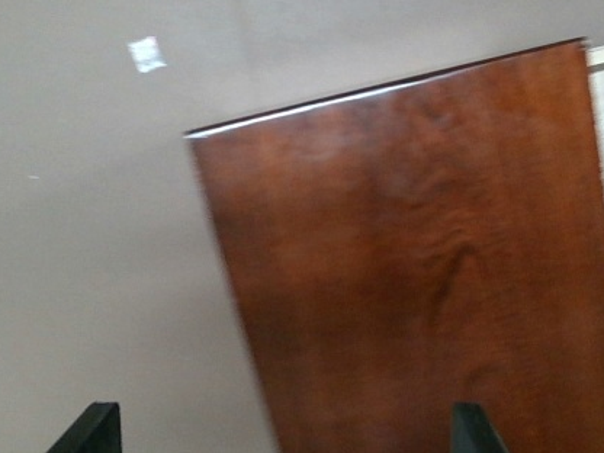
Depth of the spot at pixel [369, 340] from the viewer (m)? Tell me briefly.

The depth of the spot at pixel [369, 340] is 0.381 m.

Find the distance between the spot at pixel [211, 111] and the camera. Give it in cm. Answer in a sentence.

The estimated depth of the spot at pixel [211, 111] from the camera is 54.7 cm.

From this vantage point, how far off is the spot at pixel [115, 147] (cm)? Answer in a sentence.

The spot at pixel [115, 147] lies at roughly 55.5 cm from the camera.

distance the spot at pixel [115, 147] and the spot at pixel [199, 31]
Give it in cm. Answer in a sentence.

The vector from the spot at pixel [115, 147] to the spot at pixel [199, 31] has a length of 14.0 cm.

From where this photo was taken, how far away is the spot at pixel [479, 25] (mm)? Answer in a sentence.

From the viewpoint of this photo, the spot at pixel [479, 25] is 530 mm away.

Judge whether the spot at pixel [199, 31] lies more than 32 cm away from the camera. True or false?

True

